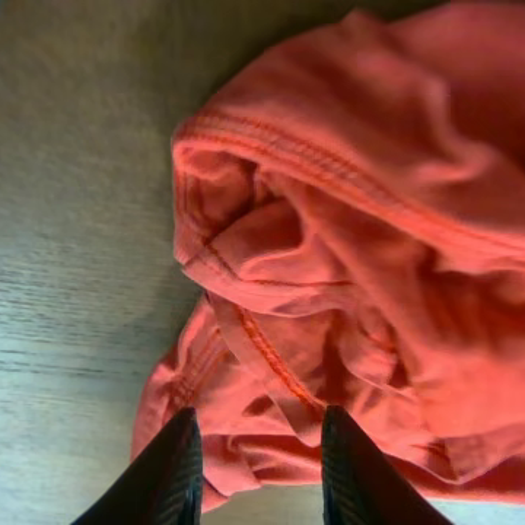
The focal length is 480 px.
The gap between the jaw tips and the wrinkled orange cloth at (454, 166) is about 8.1cm.
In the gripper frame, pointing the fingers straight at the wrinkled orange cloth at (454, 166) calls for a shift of 5.0cm right and 4.1cm up.
